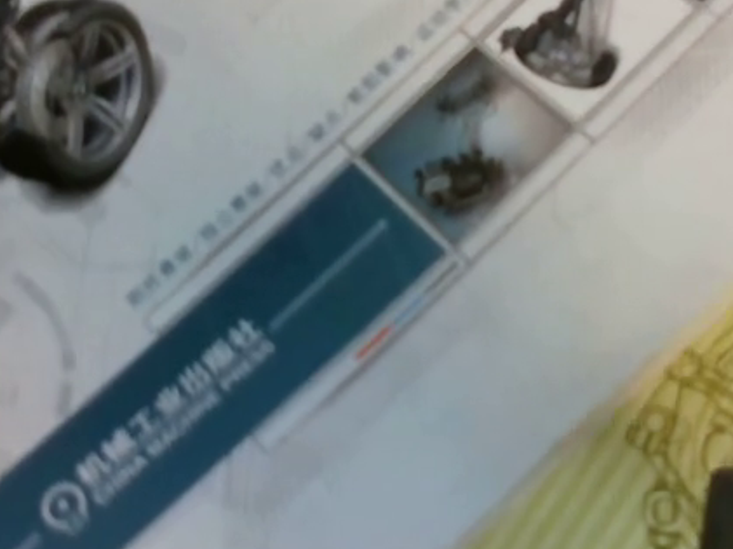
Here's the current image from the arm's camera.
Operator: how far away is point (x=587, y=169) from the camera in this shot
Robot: 16.4 cm
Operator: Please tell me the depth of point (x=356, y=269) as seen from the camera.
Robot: 17.1 cm
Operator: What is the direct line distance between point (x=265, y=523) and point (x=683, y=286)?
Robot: 7.2 cm
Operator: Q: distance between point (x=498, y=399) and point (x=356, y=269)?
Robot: 3.3 cm
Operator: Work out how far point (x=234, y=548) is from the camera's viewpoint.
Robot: 16.0 cm
